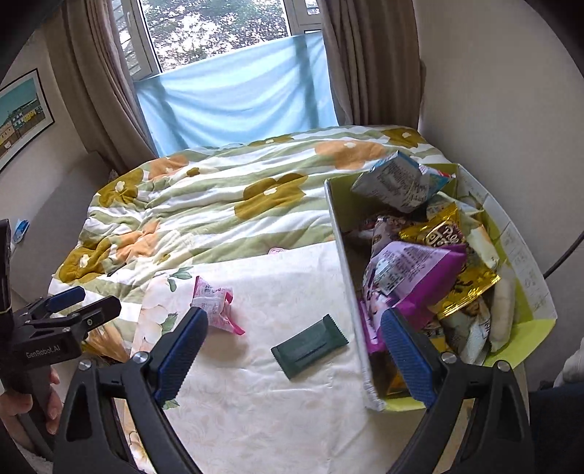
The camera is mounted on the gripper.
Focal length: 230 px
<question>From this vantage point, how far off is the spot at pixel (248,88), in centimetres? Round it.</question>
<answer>In this image, the depth of the spot at pixel (248,88) is roughly 110 cm.</answer>
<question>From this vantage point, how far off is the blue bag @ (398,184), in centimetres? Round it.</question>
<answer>In this image, the depth of the blue bag @ (398,184) is roughly 25 cm.</answer>
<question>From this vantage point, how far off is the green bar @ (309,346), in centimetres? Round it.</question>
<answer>In this image, the depth of the green bar @ (309,346) is roughly 28 cm.</answer>
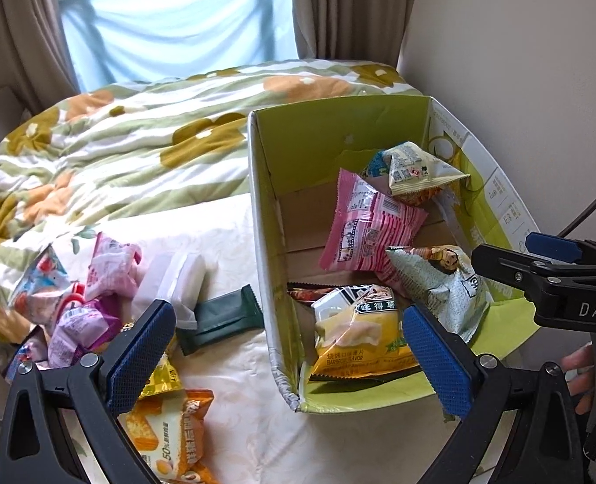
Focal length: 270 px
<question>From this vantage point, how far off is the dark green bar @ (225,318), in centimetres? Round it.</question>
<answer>In this image, the depth of the dark green bar @ (225,318) is roughly 27 cm.</answer>
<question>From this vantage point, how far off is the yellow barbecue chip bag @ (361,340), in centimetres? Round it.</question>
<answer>In this image, the depth of the yellow barbecue chip bag @ (361,340) is roughly 18 cm.</answer>
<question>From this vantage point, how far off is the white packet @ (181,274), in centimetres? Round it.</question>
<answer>In this image, the depth of the white packet @ (181,274) is roughly 27 cm.</answer>
